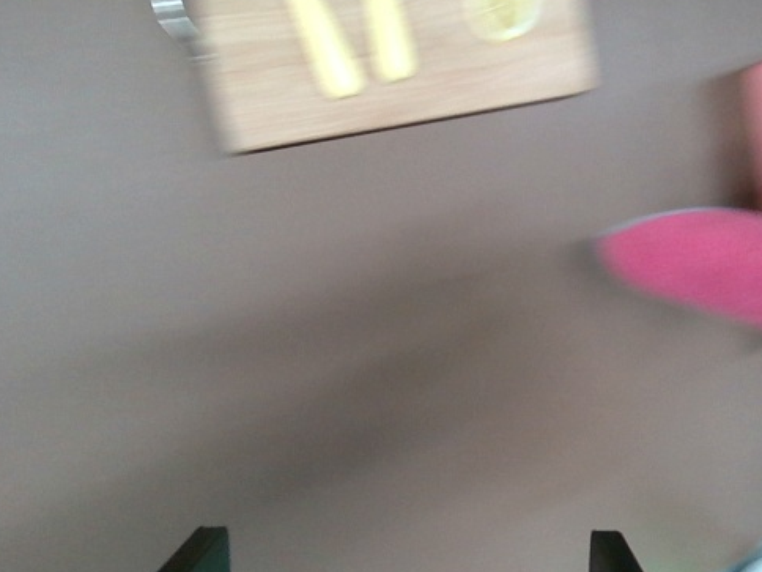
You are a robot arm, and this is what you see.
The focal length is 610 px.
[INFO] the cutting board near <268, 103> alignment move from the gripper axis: Left 0.125 meters; up 0.190 meters.
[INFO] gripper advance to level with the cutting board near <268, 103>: 0.302 meters.
